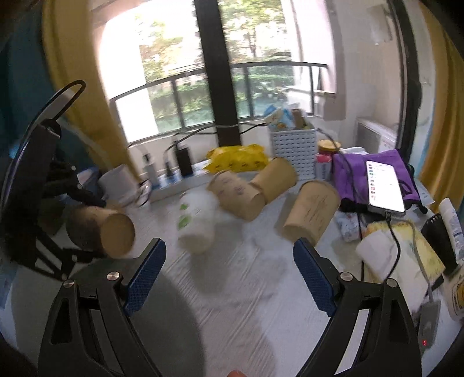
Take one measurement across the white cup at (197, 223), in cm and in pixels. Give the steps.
Real span ≈ 10.7 cm
Edges: (194, 253), (201, 186)
Apparent span = sqrt((201 - 194)^2 + (253 - 186)^2) = 67 px
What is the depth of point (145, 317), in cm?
17.2
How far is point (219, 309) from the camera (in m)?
0.183
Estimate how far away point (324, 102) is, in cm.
158.9
